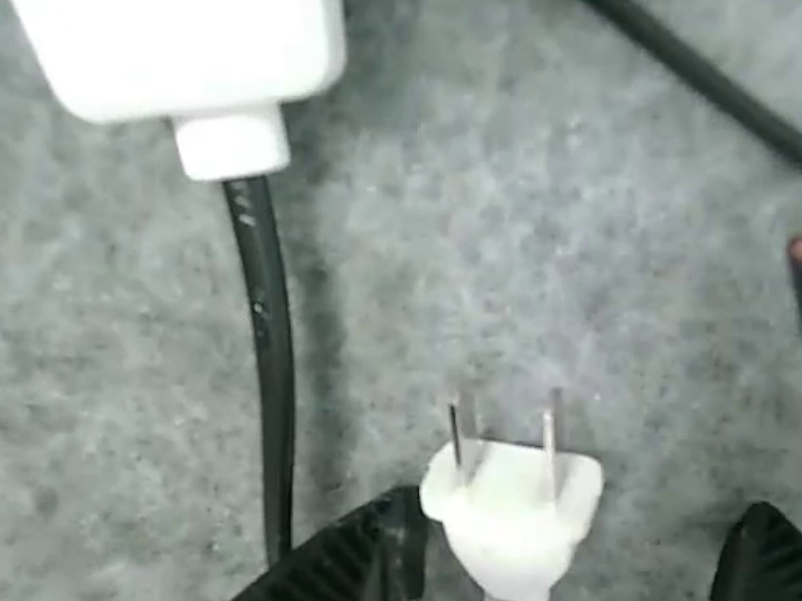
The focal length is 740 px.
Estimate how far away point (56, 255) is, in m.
0.097
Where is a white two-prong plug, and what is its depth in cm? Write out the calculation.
Position in the image: (514, 506)
Opposite edges: (421, 484), (578, 541)
Span in the image = √((578 - 421)² + (541 - 484)²) = 167 px
Actual span ≈ 2.4 cm
Distance from the camera = focal length × actual span / span in the image = 740 × 2.4 / 167 = 10.6 cm
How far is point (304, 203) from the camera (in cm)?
9.6
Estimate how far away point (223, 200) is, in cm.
9.5
